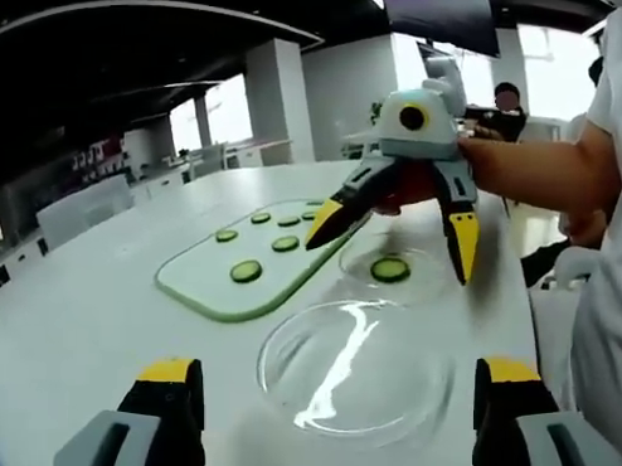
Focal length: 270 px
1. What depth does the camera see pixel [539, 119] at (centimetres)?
276.2 centimetres
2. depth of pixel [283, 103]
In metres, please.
3.920 metres
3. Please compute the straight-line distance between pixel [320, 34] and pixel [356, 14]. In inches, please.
34.4 inches
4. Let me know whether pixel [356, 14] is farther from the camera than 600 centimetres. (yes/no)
No
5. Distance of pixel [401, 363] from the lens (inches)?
5.5 inches
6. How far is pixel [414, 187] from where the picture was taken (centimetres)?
25.4 centimetres
